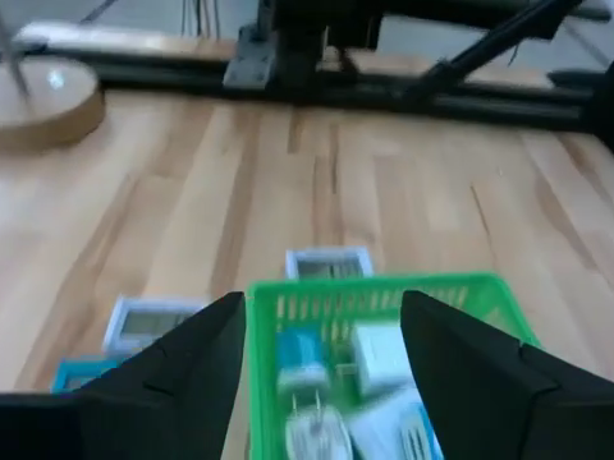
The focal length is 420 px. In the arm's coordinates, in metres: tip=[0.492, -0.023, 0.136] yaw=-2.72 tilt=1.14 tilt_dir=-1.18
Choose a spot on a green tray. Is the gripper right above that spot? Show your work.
Green tray: at (326, 304)
Where the gripper would land: (296, 447)
Offset right in the image ≈ 0.019 m
Offset up in the image ≈ 0.078 m
Image right, in the arm's axes = (cos(yaw), sin(yaw)) = (cos(-2.72), sin(-2.72)) = (-0.912, -0.409)
Image up, in the arm's axes = (-sin(yaw), cos(yaw)) = (0.409, -0.912)
Move = offset right × image right + offset up × image up = 0.019 × (-0.912, -0.409) + 0.078 × (0.409, -0.912) = (0.015, -0.079) m
Goal = tip + move = (0.492, -0.023) + (0.015, -0.079) = (0.507, -0.102) m
Distance to move = √(0.015² + (-0.079)²) = 0.080 m
Lined up (within 0.02 m)? 0.080 ≥ 0.02, so no
